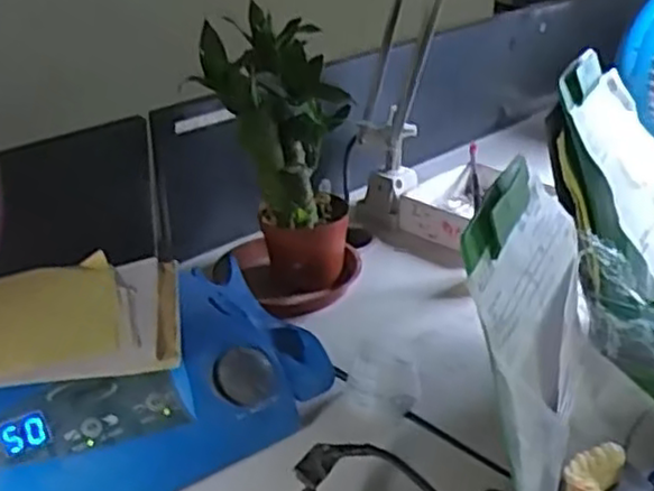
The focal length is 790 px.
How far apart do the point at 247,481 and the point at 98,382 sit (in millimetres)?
112

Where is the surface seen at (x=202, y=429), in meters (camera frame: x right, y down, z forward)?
(-0.079, 0.117, 0.501)

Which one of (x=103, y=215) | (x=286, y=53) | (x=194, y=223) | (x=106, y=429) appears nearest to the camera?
(x=106, y=429)

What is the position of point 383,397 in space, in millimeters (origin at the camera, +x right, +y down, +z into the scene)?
(40, 108, 559)

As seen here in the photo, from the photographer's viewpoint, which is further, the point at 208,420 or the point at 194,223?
the point at 194,223

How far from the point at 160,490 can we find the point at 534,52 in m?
0.796

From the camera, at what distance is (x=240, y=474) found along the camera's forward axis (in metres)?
0.502

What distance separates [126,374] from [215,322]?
0.248 feet

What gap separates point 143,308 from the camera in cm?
53.7

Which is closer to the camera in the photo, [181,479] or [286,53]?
[181,479]

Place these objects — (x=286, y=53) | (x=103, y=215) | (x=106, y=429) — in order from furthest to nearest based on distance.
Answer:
(x=286, y=53)
(x=103, y=215)
(x=106, y=429)

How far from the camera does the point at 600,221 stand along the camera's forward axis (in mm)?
519

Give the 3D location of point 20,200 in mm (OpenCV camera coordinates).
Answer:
(-195, -29, 504)

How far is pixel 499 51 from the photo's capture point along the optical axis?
3.335 feet

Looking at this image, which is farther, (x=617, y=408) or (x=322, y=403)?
(x=322, y=403)

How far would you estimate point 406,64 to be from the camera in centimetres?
79.0

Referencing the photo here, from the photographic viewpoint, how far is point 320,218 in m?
0.698

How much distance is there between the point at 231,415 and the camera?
51.3 centimetres

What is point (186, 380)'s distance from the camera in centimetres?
49.7

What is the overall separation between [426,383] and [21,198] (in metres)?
0.310

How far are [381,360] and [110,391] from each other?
0.634 ft

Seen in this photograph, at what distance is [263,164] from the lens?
0.651 m

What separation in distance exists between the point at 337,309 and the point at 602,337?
0.231 metres
